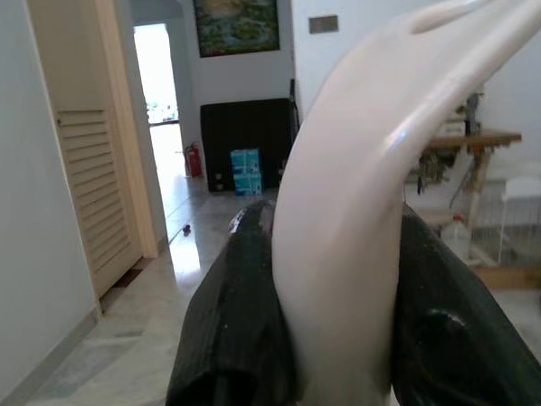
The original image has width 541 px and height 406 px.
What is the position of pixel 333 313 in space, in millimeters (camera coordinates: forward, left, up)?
(58, -10, -18)

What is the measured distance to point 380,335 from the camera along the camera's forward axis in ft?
0.202

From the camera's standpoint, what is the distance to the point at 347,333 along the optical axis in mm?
60

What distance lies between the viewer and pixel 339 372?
0.207ft

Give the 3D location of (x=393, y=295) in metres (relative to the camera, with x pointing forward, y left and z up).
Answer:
(0.062, -0.021, -0.016)

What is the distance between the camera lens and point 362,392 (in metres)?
0.065

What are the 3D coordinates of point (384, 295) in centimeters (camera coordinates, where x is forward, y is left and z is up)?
(5.9, -1.8, -1.5)

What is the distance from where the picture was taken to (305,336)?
61 mm

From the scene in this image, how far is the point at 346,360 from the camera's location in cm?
6.2

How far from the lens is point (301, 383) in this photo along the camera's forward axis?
0.213 ft

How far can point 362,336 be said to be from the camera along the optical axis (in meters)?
0.060

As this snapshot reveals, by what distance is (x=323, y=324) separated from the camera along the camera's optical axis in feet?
0.195
